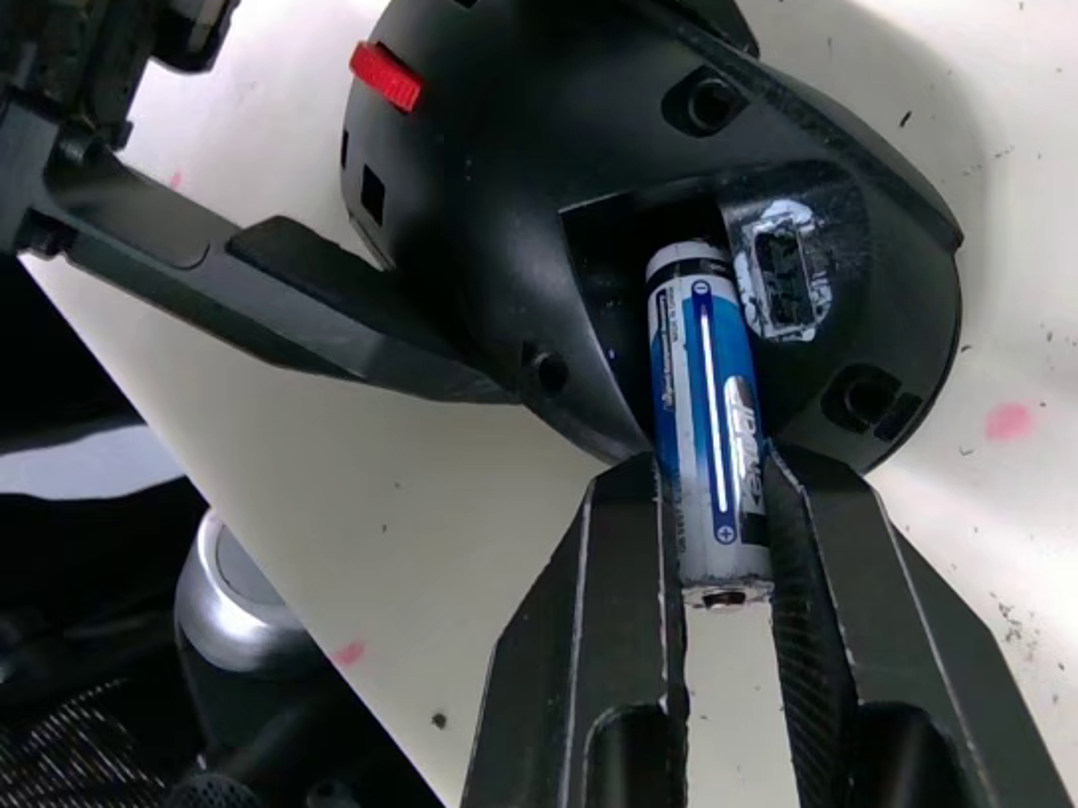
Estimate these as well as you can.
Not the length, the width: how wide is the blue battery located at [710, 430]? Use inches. Around 0.5 in.
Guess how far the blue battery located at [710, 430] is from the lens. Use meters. Around 0.094 m.
